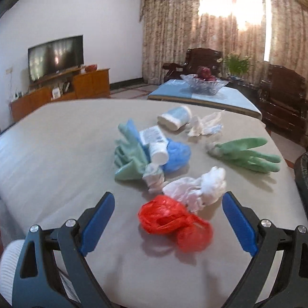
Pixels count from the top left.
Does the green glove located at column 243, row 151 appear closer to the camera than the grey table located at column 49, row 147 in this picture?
yes
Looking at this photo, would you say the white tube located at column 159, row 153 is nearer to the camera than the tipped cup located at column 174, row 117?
yes
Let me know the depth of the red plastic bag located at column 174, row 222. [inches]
5.3in
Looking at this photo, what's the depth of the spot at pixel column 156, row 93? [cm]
71.7cm
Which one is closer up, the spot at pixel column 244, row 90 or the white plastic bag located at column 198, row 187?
the white plastic bag located at column 198, row 187
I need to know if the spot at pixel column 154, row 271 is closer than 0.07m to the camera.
no
